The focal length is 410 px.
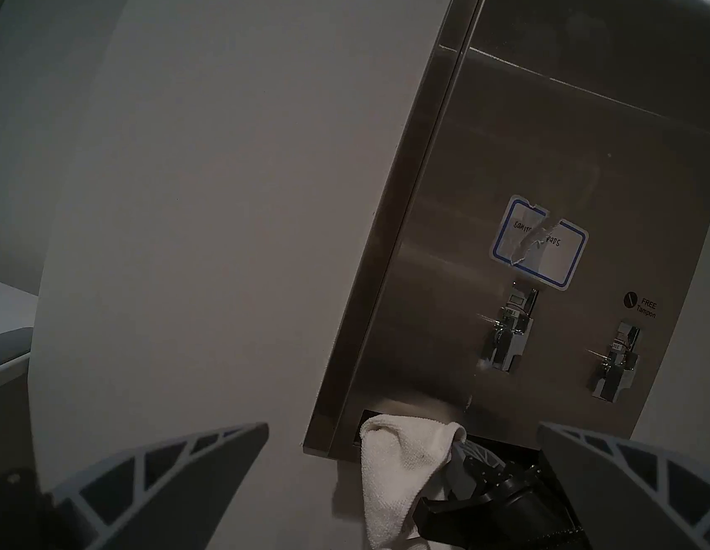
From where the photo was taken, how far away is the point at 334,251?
0.401 meters

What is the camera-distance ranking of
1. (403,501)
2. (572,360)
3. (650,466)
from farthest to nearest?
1. (572,360)
2. (403,501)
3. (650,466)

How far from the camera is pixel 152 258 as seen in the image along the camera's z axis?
0.397 meters

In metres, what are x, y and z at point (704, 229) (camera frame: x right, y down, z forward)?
(0.355, -0.053, 0.355)

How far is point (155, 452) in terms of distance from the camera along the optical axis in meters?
0.080

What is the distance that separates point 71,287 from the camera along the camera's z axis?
395mm

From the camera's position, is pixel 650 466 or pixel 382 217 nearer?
pixel 650 466

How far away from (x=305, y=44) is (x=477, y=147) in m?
0.190

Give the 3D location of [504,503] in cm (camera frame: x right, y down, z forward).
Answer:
(9.2, 14.2, 22.7)

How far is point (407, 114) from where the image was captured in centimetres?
39.4

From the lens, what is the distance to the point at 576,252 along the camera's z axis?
0.354 meters

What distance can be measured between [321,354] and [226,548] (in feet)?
0.823

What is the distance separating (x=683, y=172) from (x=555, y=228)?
0.164 meters

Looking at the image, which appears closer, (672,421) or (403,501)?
(403,501)

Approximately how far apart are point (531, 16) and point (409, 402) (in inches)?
14.55

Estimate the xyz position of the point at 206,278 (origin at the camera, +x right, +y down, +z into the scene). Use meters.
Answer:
(-0.144, 0.003, 0.400)

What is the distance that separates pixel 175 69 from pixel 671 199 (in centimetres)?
50.1

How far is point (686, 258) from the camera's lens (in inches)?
13.93

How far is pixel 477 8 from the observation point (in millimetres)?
346

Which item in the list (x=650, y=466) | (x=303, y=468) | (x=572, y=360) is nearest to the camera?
(x=650, y=466)

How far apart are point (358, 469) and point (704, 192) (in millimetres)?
469

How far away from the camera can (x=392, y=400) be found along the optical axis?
352 mm

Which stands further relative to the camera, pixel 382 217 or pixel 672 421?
pixel 672 421
